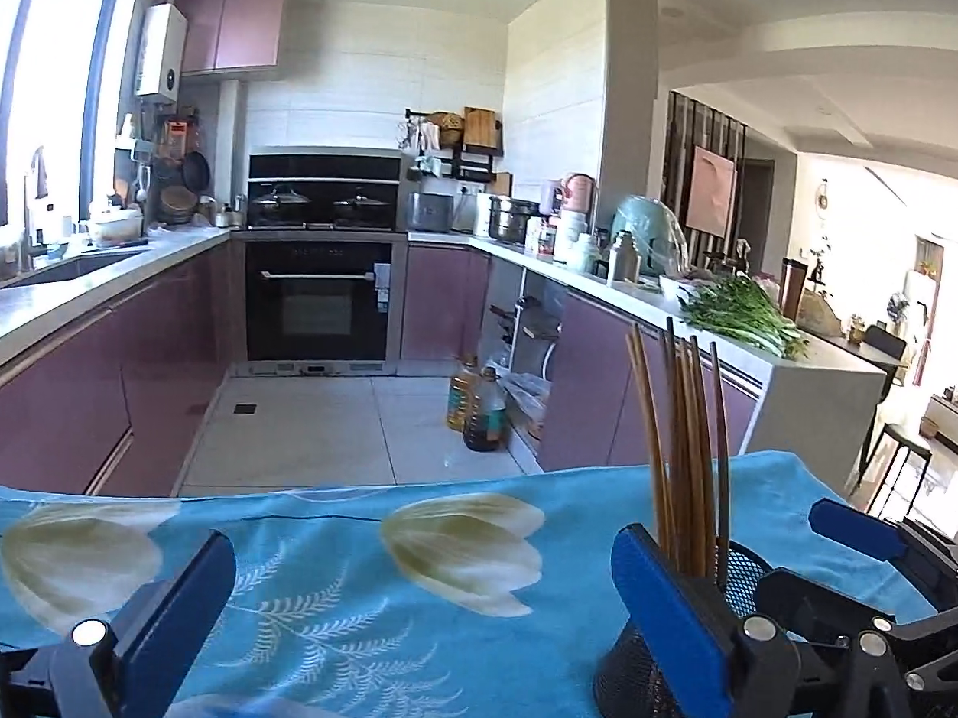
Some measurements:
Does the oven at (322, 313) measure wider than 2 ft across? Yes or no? Yes
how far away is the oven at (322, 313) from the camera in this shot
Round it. ~8 ft
